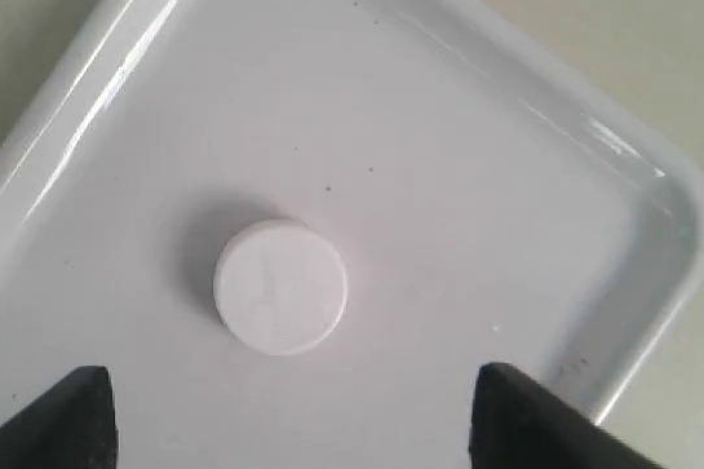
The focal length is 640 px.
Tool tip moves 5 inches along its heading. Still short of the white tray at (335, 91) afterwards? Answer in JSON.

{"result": false}

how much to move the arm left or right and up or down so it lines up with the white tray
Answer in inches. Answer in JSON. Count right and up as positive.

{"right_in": 0.5, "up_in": 1.9}

